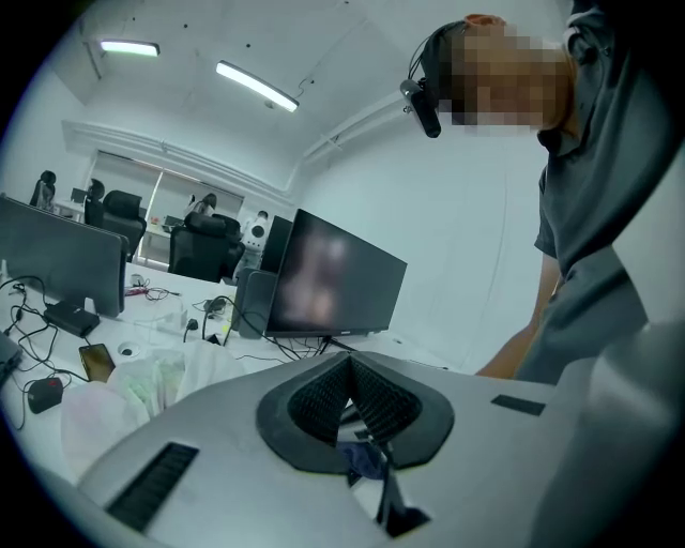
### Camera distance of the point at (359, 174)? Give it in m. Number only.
1.92

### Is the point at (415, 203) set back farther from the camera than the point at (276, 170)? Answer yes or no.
no

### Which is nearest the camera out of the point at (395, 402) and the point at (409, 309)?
point at (395, 402)

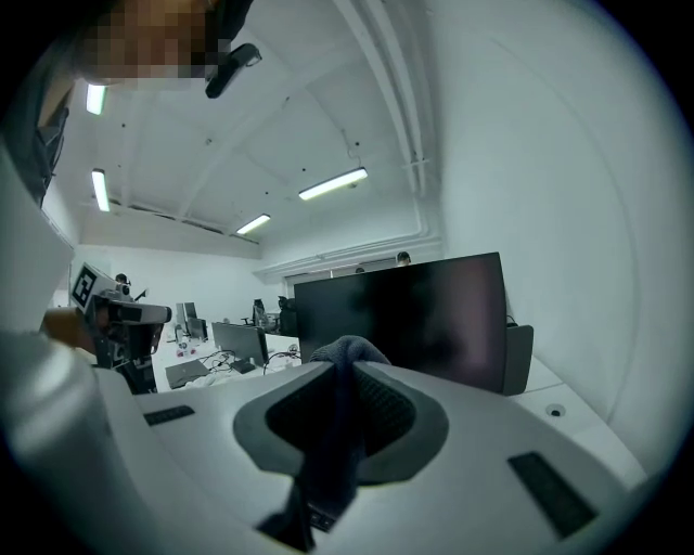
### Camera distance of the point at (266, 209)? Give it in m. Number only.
3.46

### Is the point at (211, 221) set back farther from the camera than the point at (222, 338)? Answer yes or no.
yes

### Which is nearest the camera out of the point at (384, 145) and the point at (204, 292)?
point at (384, 145)

